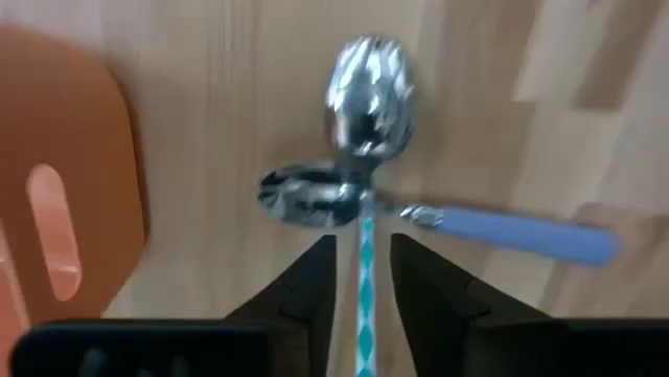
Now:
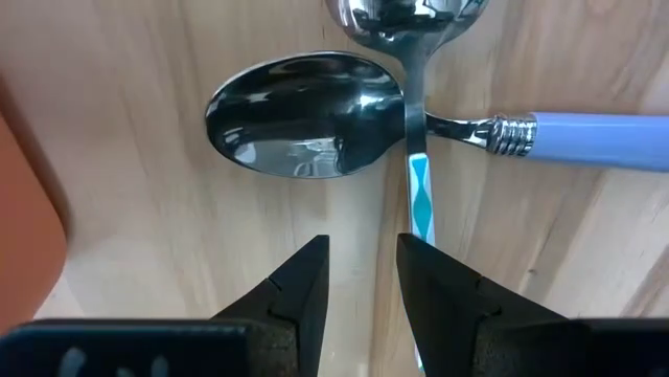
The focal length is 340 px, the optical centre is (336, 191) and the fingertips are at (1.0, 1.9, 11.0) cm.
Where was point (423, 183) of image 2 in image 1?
[369, 238]
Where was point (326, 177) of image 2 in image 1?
[321, 226]
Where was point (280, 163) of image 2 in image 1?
[296, 216]
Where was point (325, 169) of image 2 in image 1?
[321, 221]
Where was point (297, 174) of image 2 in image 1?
[303, 224]
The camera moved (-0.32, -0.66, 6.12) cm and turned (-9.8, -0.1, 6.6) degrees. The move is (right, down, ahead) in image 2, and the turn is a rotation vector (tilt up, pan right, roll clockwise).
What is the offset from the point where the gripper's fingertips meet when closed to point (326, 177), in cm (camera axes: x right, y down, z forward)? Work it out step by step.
Match in image 1: (321, 226)
Lens distortion: small
Corrected for the turn = (321, 226) rotated by (9.8, 0.1, -6.6) degrees = (322, 169)
Shift in y = 169 - 177 = -8 px, too small to triangulate
Depth: about 9.4 cm
Right of the camera = (x - centre x) * depth / focal length = (326 - 336) * 9.4 / 340 = -0.3 cm
Down from the camera = (y - centre y) * depth / focal length = (177 - 191) * 9.4 / 340 = -0.4 cm
From the fingertips = (right, down, depth) - fingertips = (-0.3, -0.4, 9.4) - (1.0, 1.9, 11.0) = (-1.3, -2.3, -1.6) cm
Is that point where the fingertips would close? no
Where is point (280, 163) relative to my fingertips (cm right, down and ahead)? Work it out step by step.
Match in image 1: (296, 216)
Lens distortion: small
Corrected for the turn = (296, 216) rotated by (9.8, 0.1, -6.6) degrees = (296, 162)
Shift in x = 296 - 280 = 16 px
Pixels from centre = 296 - 336 = -40 px
Depth = (focal length * move right - pixels from centre * move ahead) / shift = (340 * (-0.32) - (-40) * 6.12) / 16 = (-108.8 - (-244.8)) / 16 = 136 / 16 = 8.5 cm
Right of the camera = (x - centre x) * depth / focal length = (280 - 336) * 8.5 / 340 = -1.4 cm
Down from the camera = (y - centre y) * depth / focal length = (163 - 191) * 8.5 / 340 = -0.7 cm
From the fingertips = (right, down, depth) - fingertips = (-1.4, -0.7, 8.5) - (1.0, 1.9, 11.0) = (-2.4, -2.6, -2.5) cm
Is that point where the fingertips would close? no
